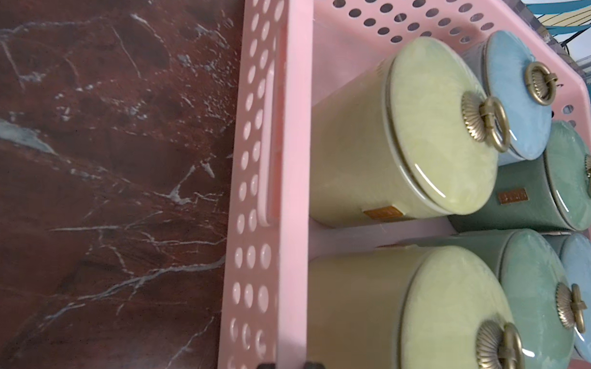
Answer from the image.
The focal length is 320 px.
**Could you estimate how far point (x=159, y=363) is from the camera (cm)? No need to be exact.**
I'd estimate 15 centimetres.

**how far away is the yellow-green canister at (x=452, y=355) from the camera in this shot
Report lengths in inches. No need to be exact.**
It's 4 inches away.

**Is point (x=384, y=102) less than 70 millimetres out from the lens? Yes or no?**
no

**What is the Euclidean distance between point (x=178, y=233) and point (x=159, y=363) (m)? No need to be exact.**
I'd say 0.06 metres.

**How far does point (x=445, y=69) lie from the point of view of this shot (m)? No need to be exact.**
Around 0.15 metres.

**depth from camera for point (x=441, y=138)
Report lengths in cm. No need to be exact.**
It's 14 centimetres away.

